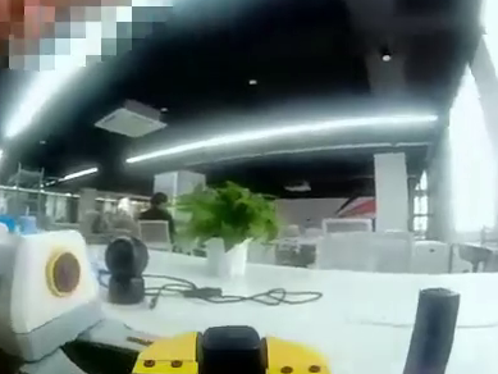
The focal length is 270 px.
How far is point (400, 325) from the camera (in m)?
0.384
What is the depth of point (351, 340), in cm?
35.9
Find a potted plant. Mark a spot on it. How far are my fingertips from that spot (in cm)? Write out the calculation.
Where the fingertips would meet: pixel (265, 319), depth ≈ 12.8 cm
Potted plant: pixel (227, 217), depth ≈ 87.7 cm
Ahead = object depth - fingertip depth = 87.7 - 12.8 = 74.9 cm
Right of the fingertips ≈ -6.0 cm
Down from the fingertips ≈ -2.8 cm
Total distance = √(ahead² + right² + down²) = √(74.9² + (-6.0)² + (-2.8)²) = 75.2 cm
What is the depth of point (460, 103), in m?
2.515
